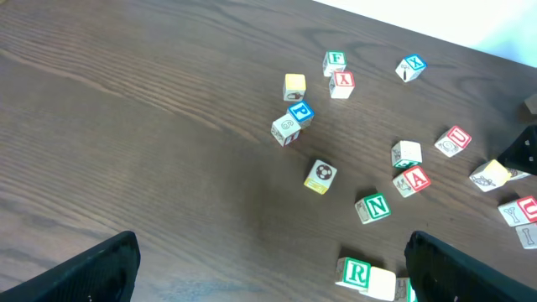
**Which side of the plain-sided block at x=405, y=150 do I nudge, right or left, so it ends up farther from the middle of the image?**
left

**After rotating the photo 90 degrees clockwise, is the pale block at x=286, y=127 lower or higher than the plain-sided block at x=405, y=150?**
higher

